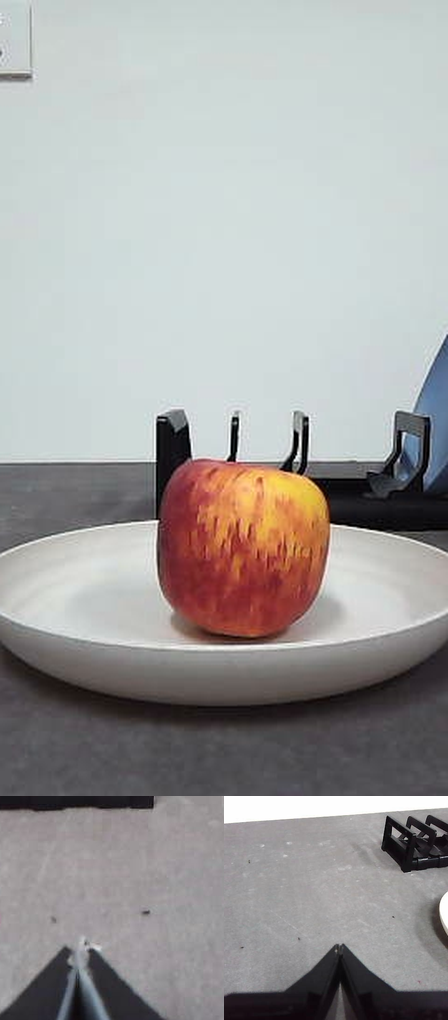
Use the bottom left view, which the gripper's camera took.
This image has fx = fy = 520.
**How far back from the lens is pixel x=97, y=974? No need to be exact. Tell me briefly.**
It's about 11 cm away.

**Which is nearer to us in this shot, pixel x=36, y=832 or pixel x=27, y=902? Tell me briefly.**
Pixel x=27, y=902 is closer.

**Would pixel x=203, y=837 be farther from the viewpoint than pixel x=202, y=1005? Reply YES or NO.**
YES

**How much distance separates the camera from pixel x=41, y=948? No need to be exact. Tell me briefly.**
Pixel x=41, y=948 sits about 27 cm away.

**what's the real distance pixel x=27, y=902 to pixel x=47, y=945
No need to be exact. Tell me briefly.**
Roughly 4 cm in a straight line.

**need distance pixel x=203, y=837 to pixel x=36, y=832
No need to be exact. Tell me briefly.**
Close to 11 cm.

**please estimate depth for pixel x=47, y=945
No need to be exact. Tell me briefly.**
Estimated at 28 cm.

